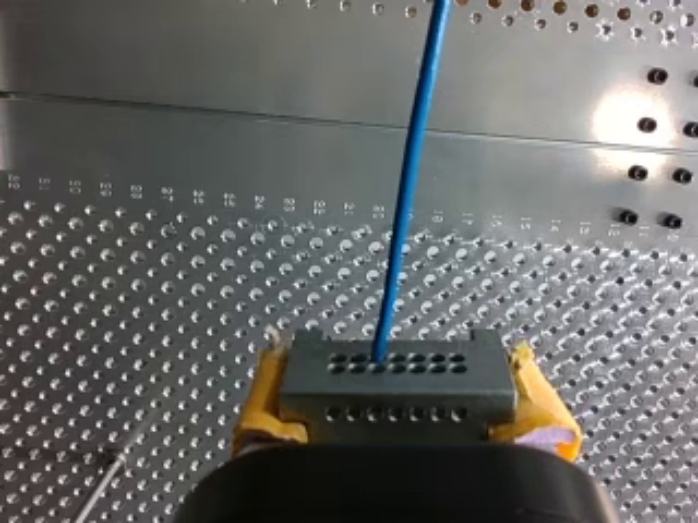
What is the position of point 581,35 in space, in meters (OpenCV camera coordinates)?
(0.143, -0.139, 0.403)

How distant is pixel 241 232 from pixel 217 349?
0.292 feet

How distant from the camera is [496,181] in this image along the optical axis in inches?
16.94

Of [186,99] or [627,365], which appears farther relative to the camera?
[627,365]

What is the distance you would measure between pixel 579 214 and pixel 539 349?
0.101m

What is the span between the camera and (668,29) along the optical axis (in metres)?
0.400

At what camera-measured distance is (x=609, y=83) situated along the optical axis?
410 millimetres

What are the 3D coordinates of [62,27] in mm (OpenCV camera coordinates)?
(-174, -143, 417)

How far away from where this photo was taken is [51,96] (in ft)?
1.414

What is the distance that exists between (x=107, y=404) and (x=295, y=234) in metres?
0.190

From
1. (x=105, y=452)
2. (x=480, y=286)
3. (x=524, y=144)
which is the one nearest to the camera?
(x=524, y=144)

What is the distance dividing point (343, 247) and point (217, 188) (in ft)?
0.301

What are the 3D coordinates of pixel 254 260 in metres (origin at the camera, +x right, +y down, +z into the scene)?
(-0.065, -0.001, 0.453)

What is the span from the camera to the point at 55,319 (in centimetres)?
47.1

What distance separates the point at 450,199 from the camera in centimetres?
43.5

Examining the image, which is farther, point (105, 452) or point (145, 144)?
point (105, 452)

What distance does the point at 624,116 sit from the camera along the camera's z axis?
0.415 meters

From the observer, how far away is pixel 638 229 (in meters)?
0.435

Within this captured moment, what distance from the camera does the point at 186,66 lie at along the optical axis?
1.376 feet

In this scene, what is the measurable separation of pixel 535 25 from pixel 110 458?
42.5cm

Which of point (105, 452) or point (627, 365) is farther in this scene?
point (105, 452)

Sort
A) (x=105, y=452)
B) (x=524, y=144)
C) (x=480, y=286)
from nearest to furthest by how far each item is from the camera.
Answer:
(x=524, y=144), (x=480, y=286), (x=105, y=452)

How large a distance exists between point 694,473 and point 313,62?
1.349ft
